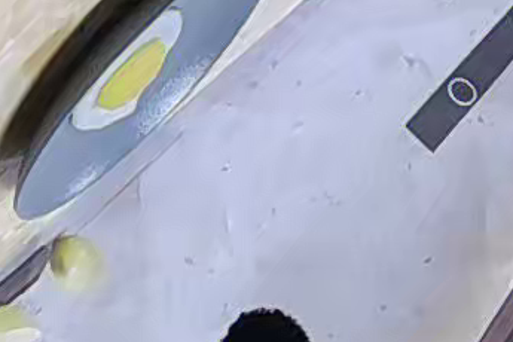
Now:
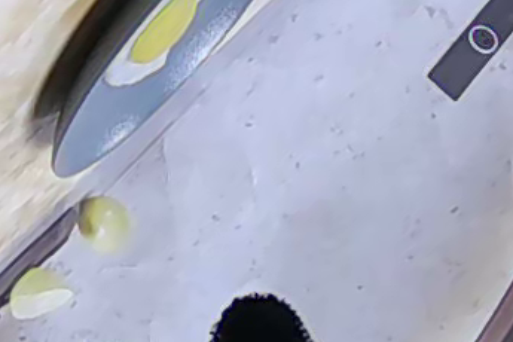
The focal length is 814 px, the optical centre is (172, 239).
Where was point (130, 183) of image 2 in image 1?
[103, 224]
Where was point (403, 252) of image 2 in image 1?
[377, 300]
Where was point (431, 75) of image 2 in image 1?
[409, 125]
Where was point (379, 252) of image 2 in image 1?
[353, 299]
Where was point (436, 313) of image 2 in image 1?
out of view
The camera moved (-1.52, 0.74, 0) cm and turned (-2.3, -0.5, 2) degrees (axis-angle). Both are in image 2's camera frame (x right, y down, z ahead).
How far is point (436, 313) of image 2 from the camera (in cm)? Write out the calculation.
In image 1: out of view, so can't triangulate
Depth by eye: about 67.8 cm
